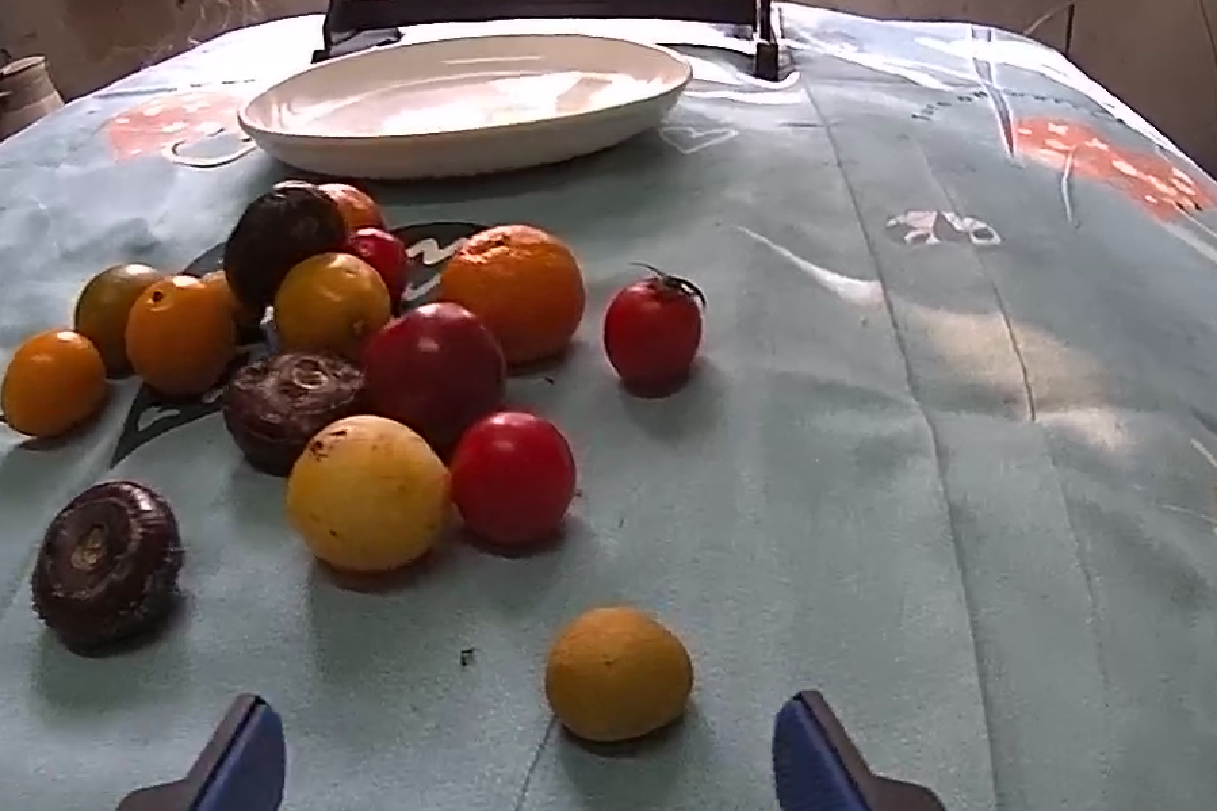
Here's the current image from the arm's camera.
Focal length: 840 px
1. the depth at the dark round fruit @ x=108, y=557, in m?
around 0.178 m
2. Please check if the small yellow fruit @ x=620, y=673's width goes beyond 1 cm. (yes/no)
yes
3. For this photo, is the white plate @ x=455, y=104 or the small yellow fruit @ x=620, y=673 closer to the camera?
the small yellow fruit
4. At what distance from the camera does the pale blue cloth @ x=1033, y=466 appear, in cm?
around 19.4 cm
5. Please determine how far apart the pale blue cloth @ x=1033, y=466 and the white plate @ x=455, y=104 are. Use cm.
around 40.1 cm
